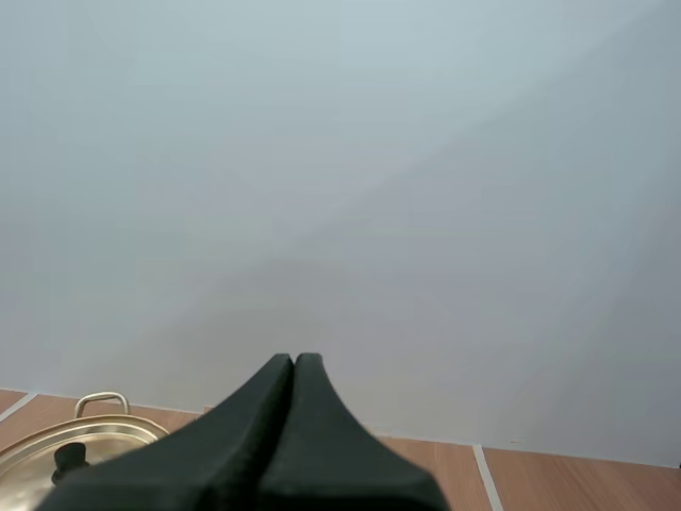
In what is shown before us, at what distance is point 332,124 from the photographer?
393 mm

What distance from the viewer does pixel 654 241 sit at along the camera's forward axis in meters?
0.415

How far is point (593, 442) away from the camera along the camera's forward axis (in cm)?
48.7

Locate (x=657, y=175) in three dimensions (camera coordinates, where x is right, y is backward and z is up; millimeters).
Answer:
(305, -396, 82)

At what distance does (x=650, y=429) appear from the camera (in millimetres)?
481

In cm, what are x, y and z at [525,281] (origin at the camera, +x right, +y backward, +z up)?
(19.2, -43.3, -2.3)

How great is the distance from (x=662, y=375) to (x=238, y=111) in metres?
0.538

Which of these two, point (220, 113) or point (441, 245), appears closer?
point (220, 113)

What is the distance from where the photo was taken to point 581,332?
1.470 feet

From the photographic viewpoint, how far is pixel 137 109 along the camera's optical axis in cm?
39.5

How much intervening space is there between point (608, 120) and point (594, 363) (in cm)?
26.0

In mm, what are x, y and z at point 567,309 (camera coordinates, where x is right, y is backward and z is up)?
(242, -441, -53)

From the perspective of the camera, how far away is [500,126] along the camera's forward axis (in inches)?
15.30

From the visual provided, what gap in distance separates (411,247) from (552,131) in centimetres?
17.3

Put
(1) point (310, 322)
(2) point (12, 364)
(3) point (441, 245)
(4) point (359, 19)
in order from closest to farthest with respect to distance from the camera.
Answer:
1. (4) point (359, 19)
2. (3) point (441, 245)
3. (1) point (310, 322)
4. (2) point (12, 364)

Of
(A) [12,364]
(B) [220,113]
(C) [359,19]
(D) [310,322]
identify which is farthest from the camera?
(A) [12,364]

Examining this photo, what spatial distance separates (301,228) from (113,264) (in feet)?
0.692

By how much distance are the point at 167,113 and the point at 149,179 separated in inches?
2.69

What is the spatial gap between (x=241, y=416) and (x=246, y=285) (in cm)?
38.0

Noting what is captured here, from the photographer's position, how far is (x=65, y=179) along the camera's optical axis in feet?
1.373

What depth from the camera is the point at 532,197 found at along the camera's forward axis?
40.7 cm

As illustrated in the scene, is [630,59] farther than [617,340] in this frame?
No

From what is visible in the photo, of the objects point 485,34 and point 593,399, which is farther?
point 593,399
